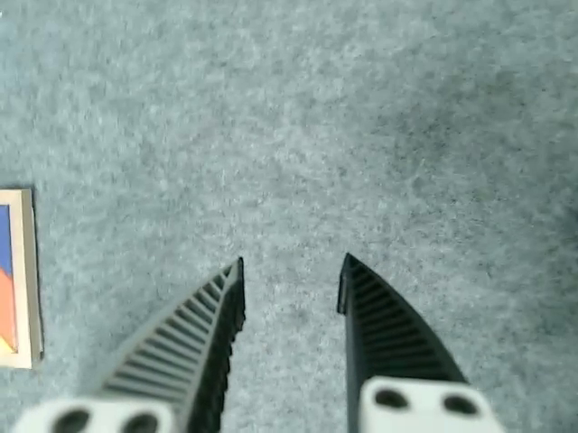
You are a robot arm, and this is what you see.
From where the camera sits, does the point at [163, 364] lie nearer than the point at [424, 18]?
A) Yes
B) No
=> A
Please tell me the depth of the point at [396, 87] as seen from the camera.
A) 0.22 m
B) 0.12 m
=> A
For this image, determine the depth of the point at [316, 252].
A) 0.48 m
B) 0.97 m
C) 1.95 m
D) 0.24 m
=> D
